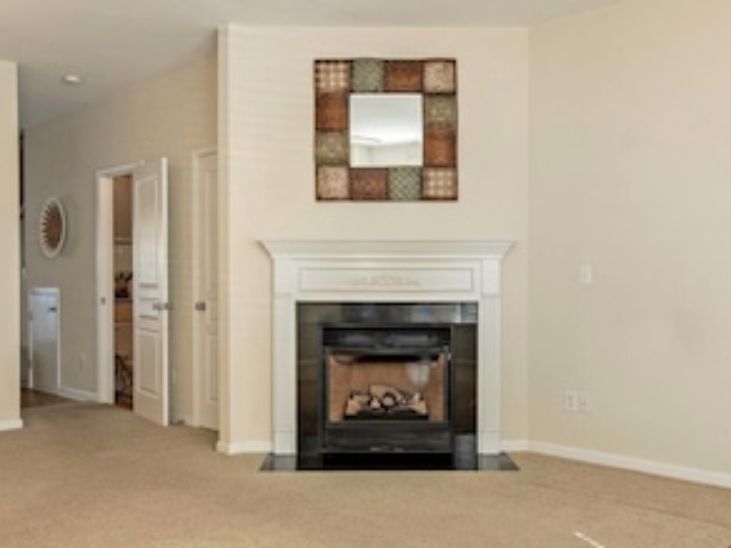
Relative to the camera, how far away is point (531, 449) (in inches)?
178

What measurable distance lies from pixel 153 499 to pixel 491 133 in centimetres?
292

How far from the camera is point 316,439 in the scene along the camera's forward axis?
4.45m

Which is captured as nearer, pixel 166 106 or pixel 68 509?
pixel 68 509

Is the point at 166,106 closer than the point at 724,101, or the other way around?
the point at 724,101

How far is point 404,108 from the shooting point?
4527mm

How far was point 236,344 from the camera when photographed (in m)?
4.58

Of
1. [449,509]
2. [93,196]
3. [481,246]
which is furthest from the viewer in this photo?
[93,196]

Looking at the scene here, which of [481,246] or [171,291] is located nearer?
[481,246]

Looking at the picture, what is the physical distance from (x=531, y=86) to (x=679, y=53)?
0.92 metres

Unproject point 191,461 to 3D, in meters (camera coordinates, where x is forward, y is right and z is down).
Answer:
(4.40, -1.06, 1.15)

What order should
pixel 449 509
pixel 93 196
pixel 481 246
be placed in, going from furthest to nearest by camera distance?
1. pixel 93 196
2. pixel 481 246
3. pixel 449 509

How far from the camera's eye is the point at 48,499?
144 inches

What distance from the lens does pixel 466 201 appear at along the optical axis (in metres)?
4.54

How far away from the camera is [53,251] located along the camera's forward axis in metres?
7.12

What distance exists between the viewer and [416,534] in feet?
10.2

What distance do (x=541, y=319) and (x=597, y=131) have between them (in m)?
1.20

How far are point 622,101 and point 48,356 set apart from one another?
5895 mm

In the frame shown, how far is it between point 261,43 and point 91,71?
181 cm

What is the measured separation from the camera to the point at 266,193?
4.57 metres

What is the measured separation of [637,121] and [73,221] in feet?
16.9

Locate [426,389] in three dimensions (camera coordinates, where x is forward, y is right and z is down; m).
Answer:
(4.55, 0.40, 0.74)

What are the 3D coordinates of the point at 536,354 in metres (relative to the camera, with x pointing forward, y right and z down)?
(4.51, 1.10, 0.51)
